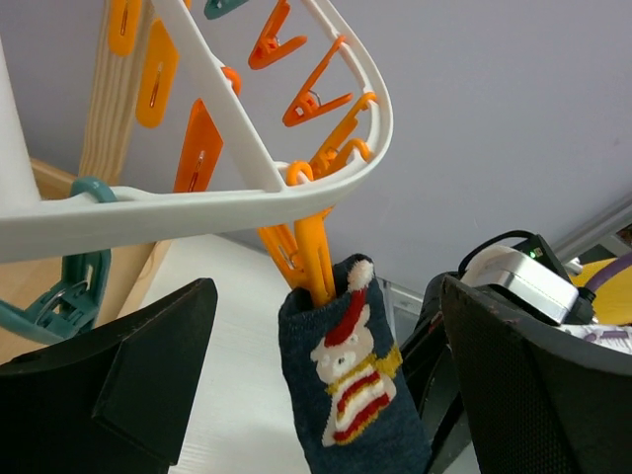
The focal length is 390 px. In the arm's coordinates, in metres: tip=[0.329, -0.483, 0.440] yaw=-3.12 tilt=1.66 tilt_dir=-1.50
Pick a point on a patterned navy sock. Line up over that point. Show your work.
Patterned navy sock: at (356, 419)
Going straight down, the gripper lands: below the image
Gap right in the image ≈ 0.057 m
Gap up in the image ≈ -0.015 m (measured in the arm's xy plane; from this camera angle, the point appears above the landing spot)
Image right, in the arm's axes = (cos(yaw), sin(yaw)) = (cos(-3.12), sin(-3.12)) = (-1.000, -0.022)
Image up, in the arm's axes = (-sin(yaw), cos(yaw)) = (0.022, -1.000)
Move = gap right × image right + gap up × image up = 0.057 × (-1.000, -0.022) + (-0.015) × (0.022, -1.000) = (-0.057, 0.014) m
Goal = tip + move = (0.329, -0.483) + (-0.057, 0.014) = (0.272, -0.469) m
Length of the move = √((-0.057)² + 0.014²) = 0.059 m
Lined up before the move (within 0.02 m)? 0.059 ≥ 0.02, so no
